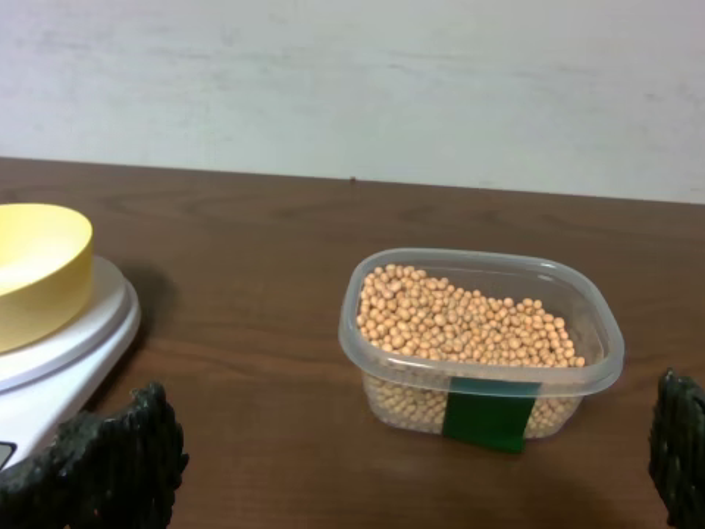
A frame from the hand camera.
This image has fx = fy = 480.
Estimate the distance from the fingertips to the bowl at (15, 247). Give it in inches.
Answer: 13.8
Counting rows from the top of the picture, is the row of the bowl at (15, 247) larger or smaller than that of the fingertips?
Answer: smaller
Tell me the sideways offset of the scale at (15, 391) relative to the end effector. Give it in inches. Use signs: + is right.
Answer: -8.6
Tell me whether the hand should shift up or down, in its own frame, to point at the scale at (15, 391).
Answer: down
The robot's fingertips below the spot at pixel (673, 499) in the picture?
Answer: no
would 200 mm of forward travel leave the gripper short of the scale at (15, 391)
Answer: no
